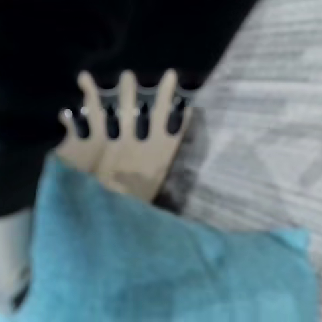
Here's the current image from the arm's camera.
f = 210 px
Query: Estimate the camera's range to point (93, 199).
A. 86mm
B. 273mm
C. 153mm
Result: C
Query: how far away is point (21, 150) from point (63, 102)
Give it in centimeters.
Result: 2.1cm
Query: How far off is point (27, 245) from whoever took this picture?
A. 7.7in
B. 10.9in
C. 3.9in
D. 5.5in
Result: C
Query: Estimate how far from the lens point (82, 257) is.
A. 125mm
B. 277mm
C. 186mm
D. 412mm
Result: A
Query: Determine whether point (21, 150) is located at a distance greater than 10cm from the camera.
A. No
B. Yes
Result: A
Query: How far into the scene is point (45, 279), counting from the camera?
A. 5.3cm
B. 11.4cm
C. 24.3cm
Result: B
